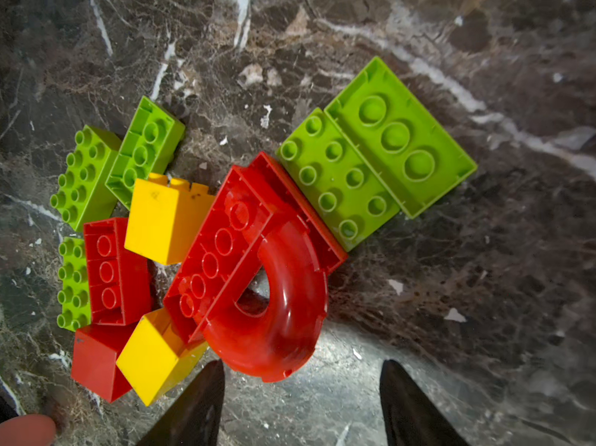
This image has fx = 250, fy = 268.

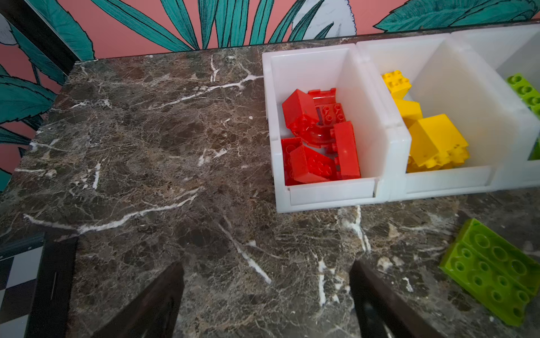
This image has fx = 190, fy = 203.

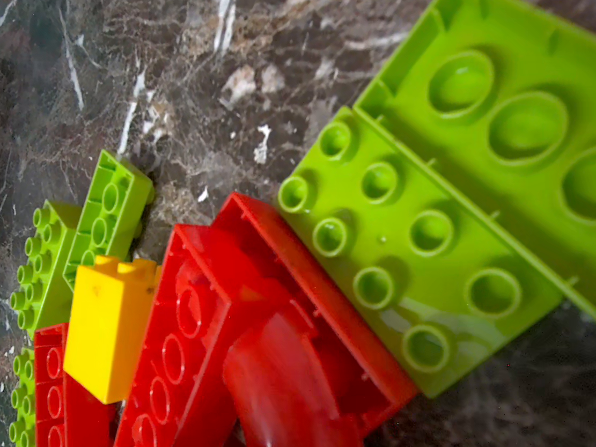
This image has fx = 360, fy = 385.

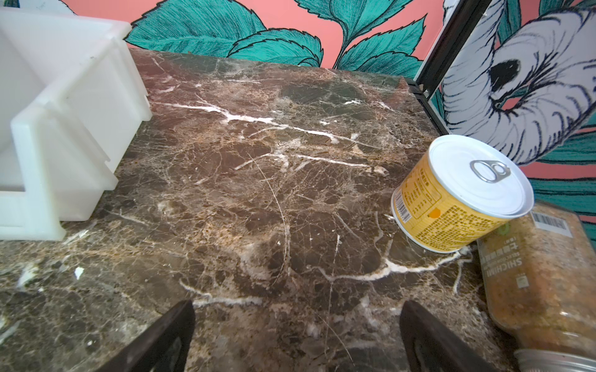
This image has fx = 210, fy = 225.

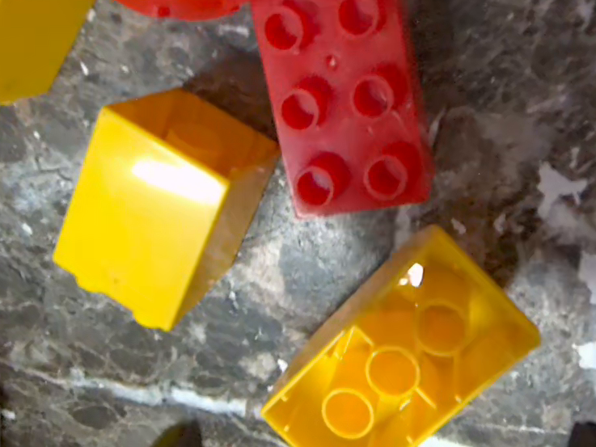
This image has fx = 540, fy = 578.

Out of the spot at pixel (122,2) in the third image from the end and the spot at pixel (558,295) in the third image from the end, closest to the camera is the spot at pixel (558,295) in the third image from the end.
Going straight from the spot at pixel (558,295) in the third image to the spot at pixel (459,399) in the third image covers 0.031 m.
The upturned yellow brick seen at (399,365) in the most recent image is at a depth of 0.130 m.
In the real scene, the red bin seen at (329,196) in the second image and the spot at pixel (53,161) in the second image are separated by 0.395 m, point to point.
